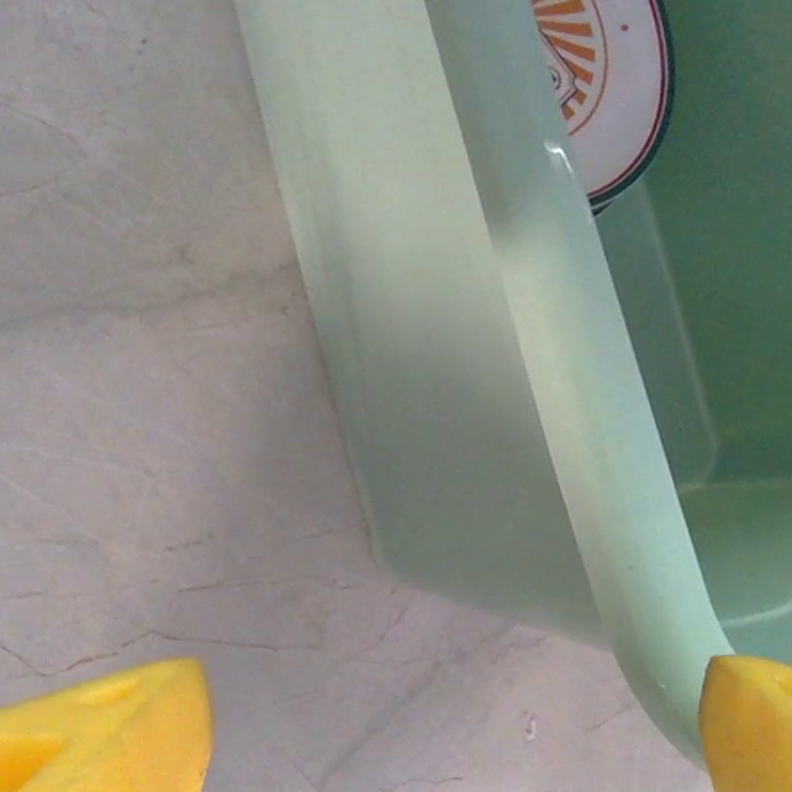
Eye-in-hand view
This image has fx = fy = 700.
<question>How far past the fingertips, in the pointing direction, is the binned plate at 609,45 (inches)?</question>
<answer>12 inches</answer>
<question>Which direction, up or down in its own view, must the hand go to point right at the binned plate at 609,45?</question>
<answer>Up</answer>
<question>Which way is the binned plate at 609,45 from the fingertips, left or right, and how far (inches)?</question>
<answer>3 inches right</answer>
